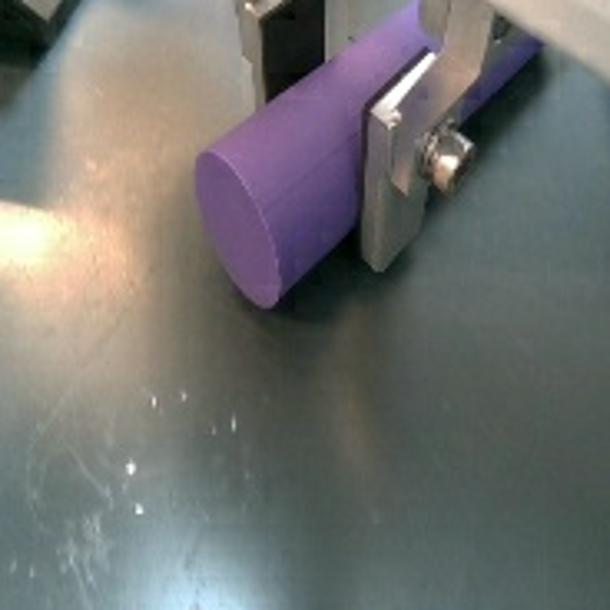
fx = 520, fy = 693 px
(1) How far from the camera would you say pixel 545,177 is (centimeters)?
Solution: About 16.5 centimeters from the camera.
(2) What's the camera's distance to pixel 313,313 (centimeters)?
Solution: I'd estimate 13.9 centimeters.
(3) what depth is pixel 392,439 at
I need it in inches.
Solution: That's 4.9 inches.
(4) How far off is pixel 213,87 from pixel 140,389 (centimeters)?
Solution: Roughly 8.8 centimeters.
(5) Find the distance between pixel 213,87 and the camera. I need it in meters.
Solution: Roughly 0.177 meters.
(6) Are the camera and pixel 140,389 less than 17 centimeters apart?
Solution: yes
